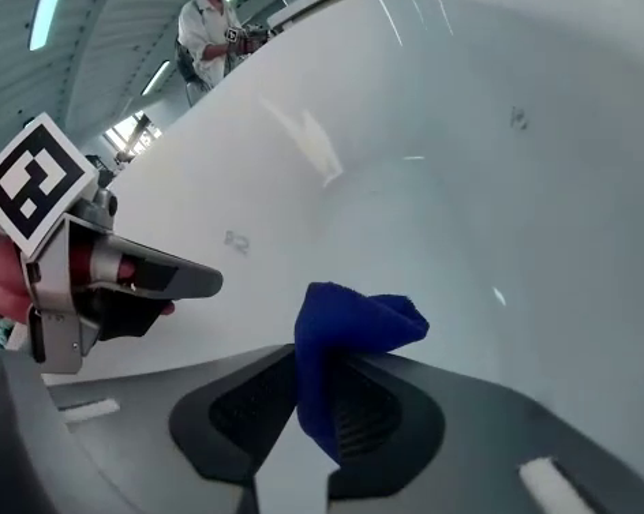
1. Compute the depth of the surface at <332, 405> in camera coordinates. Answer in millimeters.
99 mm.
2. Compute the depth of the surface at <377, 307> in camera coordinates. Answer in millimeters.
91 mm.
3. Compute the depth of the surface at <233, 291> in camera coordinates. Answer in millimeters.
349 mm.
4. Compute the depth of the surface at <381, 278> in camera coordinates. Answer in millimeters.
417 mm.
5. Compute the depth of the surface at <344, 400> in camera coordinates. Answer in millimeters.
88 mm.
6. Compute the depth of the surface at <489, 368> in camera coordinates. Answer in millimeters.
227 mm.
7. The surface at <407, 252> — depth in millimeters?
412 mm.
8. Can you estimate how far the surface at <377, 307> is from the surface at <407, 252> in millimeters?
357 mm.
